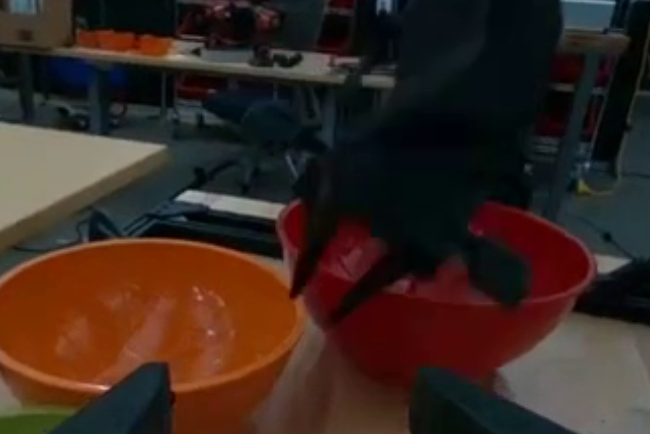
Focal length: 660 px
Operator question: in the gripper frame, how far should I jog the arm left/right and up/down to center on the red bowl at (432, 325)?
0.115 metres to the right, 0.122 metres down

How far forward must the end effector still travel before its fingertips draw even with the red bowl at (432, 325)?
approx. 0.311 metres

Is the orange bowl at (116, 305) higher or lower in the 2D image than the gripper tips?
higher

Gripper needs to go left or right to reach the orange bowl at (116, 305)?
left

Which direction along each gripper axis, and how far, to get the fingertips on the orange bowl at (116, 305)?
0.119 metres to the left, 0.146 metres down, 0.408 metres forward

